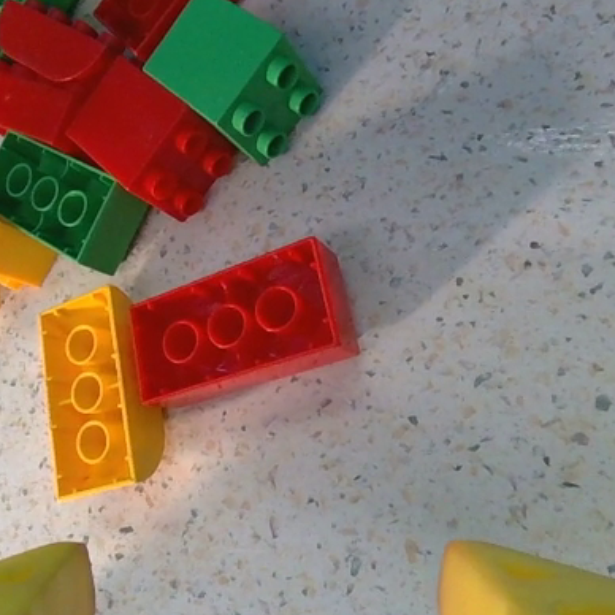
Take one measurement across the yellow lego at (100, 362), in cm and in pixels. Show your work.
Real size ≈ 6.3 cm
Opposite edges: (94, 291), (113, 487)
Size in the image = sqrt((113 - 94)^2 + (487 - 291)^2) = 197 px
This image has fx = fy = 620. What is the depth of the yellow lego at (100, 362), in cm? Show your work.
Depth = focal length * real size / size in the image = 620 * 6.3 / 197 = 19.8 cm
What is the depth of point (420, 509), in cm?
16.6
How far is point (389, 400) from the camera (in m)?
0.175
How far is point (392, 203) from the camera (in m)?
0.184
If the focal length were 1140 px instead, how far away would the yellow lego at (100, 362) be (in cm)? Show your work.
Depth = focal length * real size / size in the image = 1140 * 6.3 / 197 = 36.5 cm
